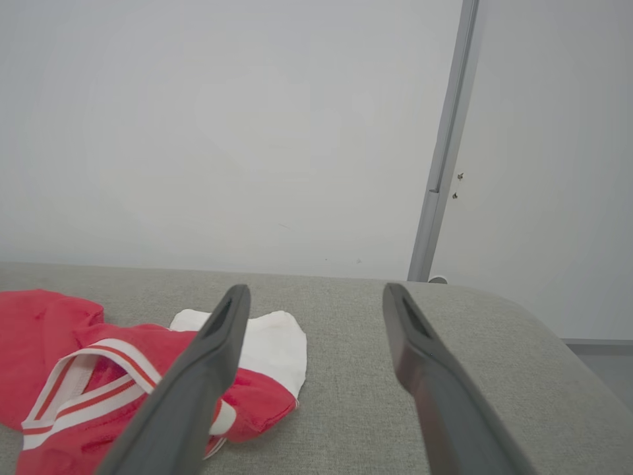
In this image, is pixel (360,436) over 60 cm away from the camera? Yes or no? No.
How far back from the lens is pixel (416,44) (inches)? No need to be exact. Looks like 20 in.
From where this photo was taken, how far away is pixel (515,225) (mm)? Its depth is about 659 mm.
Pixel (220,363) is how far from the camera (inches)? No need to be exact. 3 in.
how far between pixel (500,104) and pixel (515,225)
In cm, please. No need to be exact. About 24 cm.
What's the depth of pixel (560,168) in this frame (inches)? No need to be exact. Estimated at 24 in.
